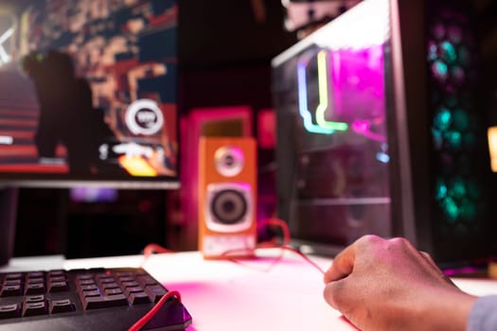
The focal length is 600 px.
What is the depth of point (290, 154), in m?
1.082
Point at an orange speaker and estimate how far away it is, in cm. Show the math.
Position in the image: (227, 196)
Edges: (226, 253), (227, 137)
Span in the image = sqrt((227 - 226)^2 + (253 - 137)^2) = 116 px
True span ≈ 18.6 cm
Distance = focal length * true span / span in the image = 600 * 18.6 / 116 = 96.2 cm
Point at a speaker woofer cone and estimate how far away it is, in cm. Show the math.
Position in the image: (229, 206)
Edges: (212, 200), (246, 212)
Span in the image = sqrt((246 - 212)^2 + (212 - 200)^2) = 36 px
True span ≈ 5.7 cm
Distance = focal length * true span / span in the image = 600 * 5.7 / 36 = 95.0 cm
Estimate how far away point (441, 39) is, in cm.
83.5
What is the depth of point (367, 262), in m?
0.634
